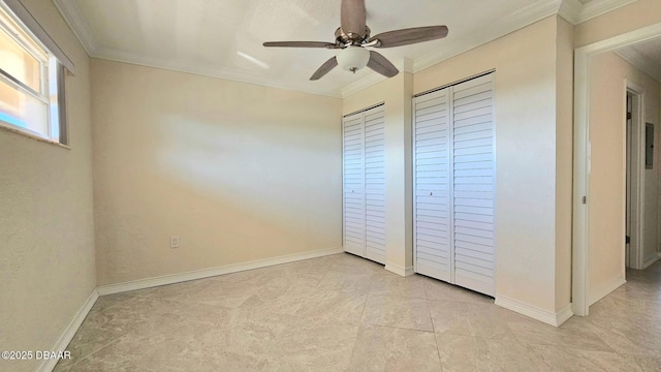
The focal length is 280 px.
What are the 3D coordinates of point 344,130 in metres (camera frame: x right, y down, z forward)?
(0.21, -0.82, 4.15)

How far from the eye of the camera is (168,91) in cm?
302

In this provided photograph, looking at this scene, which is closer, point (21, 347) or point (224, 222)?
point (21, 347)

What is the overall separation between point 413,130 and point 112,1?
9.41 feet

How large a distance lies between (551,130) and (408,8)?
4.58 ft

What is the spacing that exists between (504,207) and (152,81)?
363 cm

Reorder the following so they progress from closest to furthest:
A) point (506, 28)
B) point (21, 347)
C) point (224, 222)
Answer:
point (21, 347) → point (506, 28) → point (224, 222)

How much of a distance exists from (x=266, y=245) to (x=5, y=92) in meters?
2.62

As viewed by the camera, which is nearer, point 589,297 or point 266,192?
point 589,297

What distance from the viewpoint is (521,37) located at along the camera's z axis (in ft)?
7.32

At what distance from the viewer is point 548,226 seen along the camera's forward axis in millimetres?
2080

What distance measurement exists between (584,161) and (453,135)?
100 cm

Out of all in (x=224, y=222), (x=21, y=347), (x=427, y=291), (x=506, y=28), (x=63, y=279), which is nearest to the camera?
(x=21, y=347)

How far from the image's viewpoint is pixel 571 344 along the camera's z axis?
6.00 feet

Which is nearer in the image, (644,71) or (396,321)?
(396,321)

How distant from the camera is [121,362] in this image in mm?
1729

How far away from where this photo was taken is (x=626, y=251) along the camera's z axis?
3.30m

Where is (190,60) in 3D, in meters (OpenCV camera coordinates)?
(-1.51, -1.35, 3.00)

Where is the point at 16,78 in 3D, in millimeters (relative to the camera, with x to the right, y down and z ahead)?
(-1827, -627, 1621)

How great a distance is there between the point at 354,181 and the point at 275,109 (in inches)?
57.6

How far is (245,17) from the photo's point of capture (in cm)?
223

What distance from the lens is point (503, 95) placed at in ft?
7.65

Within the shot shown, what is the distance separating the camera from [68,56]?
2.14m
